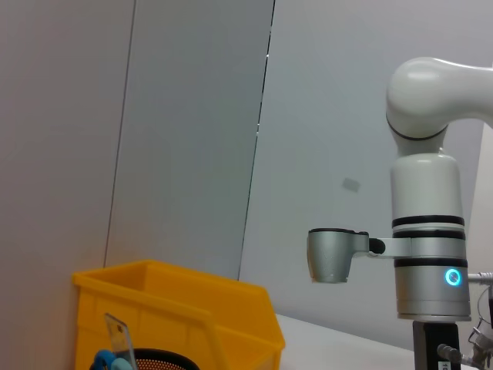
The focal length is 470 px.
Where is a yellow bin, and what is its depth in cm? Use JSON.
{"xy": [183, 312], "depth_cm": 47.5}
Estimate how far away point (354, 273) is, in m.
0.873
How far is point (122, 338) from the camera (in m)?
0.320
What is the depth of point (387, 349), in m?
0.786
